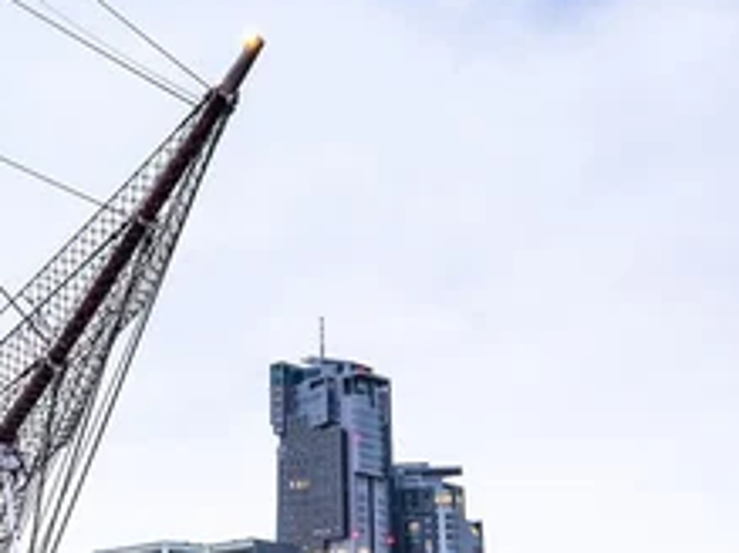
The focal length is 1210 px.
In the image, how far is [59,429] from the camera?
19.3 meters

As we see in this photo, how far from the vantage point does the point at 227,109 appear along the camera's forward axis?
62.4ft

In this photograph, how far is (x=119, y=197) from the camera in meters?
19.2

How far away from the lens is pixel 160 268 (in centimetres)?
1961

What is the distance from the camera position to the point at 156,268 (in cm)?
1965

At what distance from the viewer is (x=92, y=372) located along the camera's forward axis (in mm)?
19523

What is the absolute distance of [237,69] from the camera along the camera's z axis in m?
18.5
